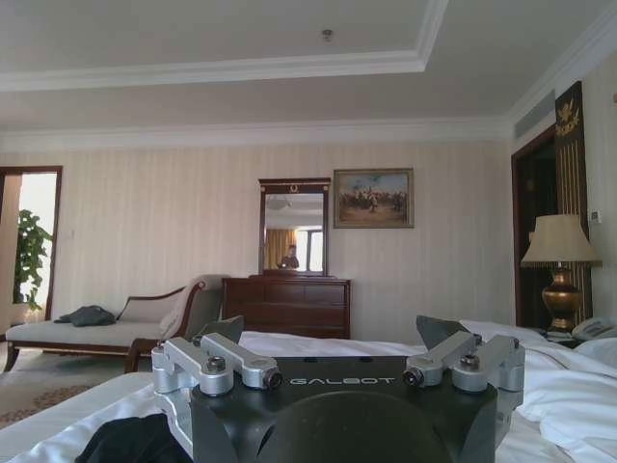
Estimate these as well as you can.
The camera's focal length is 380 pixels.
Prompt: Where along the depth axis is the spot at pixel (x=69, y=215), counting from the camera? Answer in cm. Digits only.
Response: 411.8

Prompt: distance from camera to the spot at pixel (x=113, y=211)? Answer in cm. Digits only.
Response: 407.3

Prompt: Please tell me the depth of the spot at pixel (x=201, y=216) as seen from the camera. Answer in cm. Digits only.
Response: 396.7

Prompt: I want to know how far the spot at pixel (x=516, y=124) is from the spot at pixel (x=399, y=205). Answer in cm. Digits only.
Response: 129.8

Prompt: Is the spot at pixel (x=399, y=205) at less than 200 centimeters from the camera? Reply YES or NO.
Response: NO

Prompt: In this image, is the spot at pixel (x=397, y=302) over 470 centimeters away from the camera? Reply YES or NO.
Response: NO

